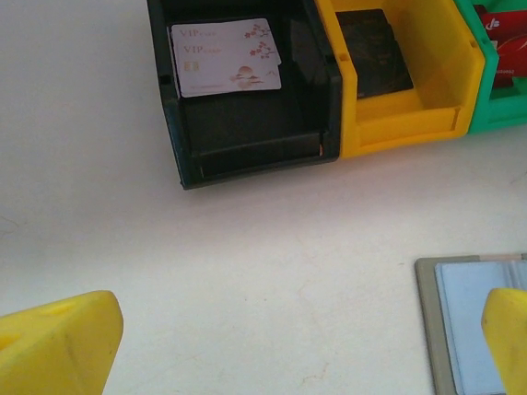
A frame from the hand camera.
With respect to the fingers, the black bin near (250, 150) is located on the left.
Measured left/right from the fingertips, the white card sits 6 centimetres left.
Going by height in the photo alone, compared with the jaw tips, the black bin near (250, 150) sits higher.
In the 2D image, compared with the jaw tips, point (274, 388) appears lower.
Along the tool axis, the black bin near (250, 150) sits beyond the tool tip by 17 centimetres.
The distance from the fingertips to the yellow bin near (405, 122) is 23 centimetres.
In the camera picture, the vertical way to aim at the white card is up.
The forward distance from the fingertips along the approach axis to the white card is 26 centimetres.
